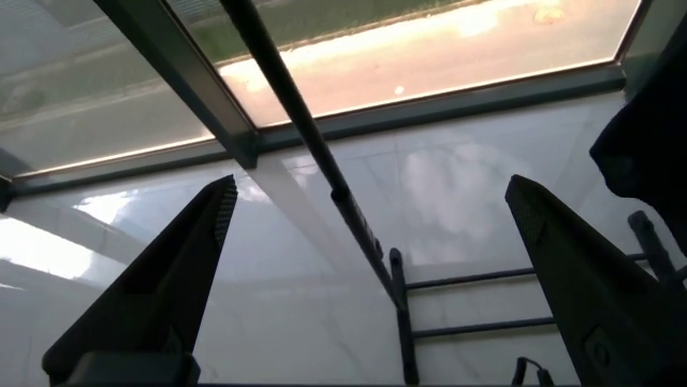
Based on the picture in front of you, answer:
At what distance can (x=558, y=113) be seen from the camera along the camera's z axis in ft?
2.93

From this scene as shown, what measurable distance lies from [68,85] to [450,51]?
1.12m

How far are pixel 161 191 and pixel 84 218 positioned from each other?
0.29 meters

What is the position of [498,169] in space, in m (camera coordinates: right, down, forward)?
(0.401, -0.067, 0.883)

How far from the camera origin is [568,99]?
0.91m

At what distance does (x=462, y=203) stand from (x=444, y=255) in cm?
15.1

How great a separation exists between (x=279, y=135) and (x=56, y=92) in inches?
26.33

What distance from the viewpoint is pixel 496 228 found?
0.81 metres

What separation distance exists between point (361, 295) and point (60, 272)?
968 millimetres

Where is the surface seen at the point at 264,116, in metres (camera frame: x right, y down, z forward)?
(-0.227, -0.238, 1.057)

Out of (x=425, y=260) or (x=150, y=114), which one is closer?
(x=425, y=260)

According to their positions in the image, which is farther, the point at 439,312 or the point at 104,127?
the point at 104,127

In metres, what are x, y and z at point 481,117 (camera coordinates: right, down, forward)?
(0.371, -0.204, 0.916)

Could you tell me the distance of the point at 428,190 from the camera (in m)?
0.87

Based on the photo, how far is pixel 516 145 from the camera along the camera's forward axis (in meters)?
0.89

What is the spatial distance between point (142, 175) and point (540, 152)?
117.3cm

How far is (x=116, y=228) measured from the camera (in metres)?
1.08

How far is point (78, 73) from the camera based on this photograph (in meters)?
0.97

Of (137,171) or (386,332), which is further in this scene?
(137,171)

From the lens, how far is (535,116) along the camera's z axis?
2.948 ft

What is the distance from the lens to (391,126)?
0.97 metres
